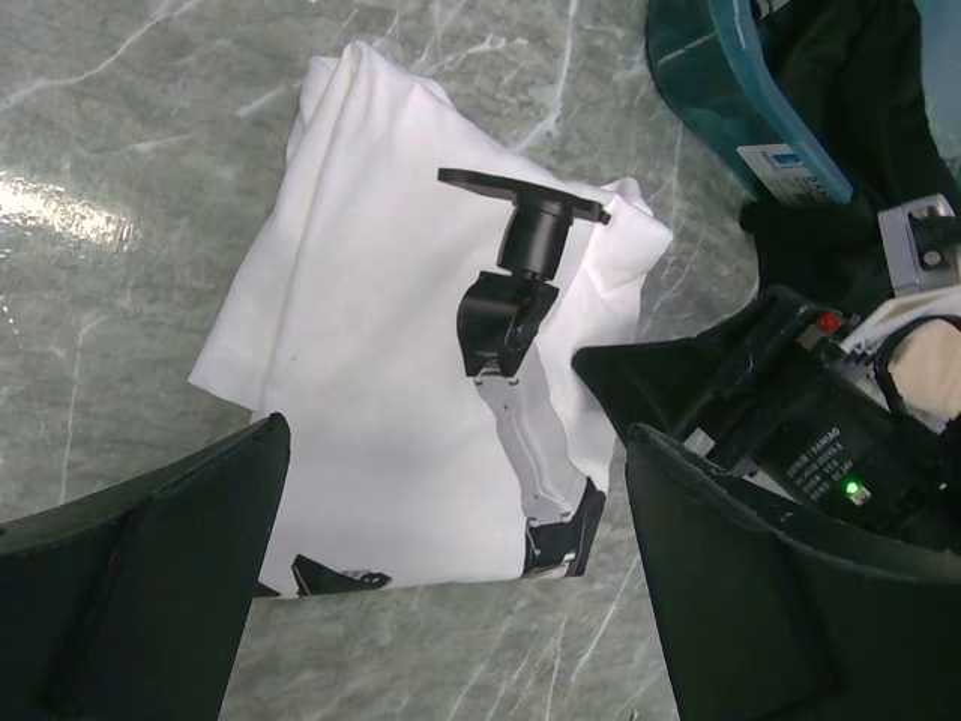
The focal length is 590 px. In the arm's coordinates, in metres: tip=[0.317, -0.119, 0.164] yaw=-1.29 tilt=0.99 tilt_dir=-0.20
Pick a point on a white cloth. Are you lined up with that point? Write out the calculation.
White cloth: at (335, 331)
Spot straight below the gripper: (298, 391)
Error right in the picture ≈ 0.017 m
Error up in the picture ≈ 0.026 m
Picture right, in the arm's axes = (cos(yaw), sin(yaw)) = (cos(-1.29), sin(-1.29)) = (0.277, -0.961)
Picture up, in the arm's axes = (-sin(yaw), cos(yaw)) = (0.961, 0.277)
Move = error right × picture right + error up × picture up = 0.017 × (0.277, -0.961) + 0.026 × (0.961, 0.277) = (0.030, -0.009) m
Target = tip + move = (0.317, -0.119) + (0.030, -0.009) = (0.347, -0.128) m
Length of the move = √(0.030² + (-0.009)²) = 0.031 m
Lined up (within 0.02 m)? 0.031 ≥ 0.02, so no
